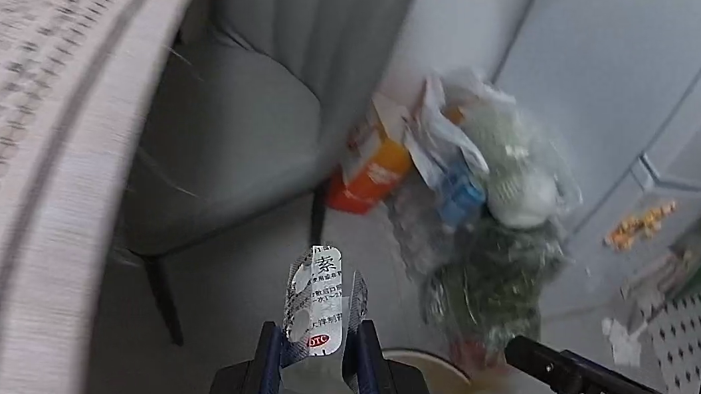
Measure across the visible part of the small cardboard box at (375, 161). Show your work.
Physical size ≈ 31.3 cm
Edges: (350, 212), (403, 106)
Apparent size = sqrt((403 - 350)^2 + (212 - 106)^2) = 119 px
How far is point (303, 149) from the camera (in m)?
0.60
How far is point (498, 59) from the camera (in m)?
0.95
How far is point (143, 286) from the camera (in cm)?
88.7
